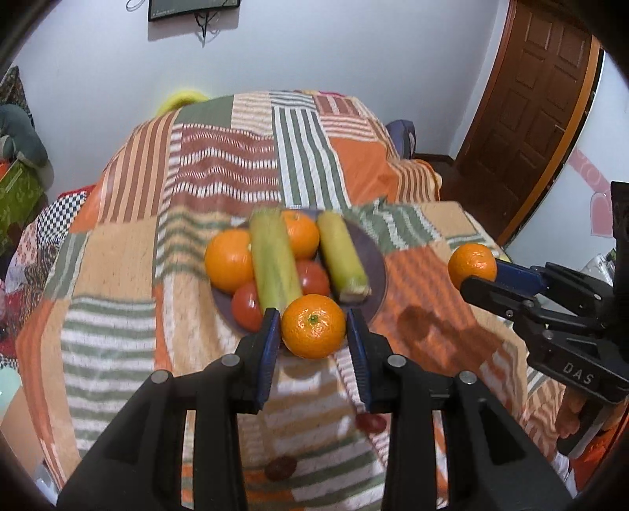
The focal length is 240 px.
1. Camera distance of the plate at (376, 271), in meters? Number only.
0.260
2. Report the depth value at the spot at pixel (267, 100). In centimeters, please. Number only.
44.9
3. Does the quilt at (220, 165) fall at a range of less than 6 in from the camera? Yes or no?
No
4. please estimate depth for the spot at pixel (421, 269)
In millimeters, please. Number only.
279
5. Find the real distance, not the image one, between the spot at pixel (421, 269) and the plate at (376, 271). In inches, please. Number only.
2.7
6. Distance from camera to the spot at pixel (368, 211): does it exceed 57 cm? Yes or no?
No
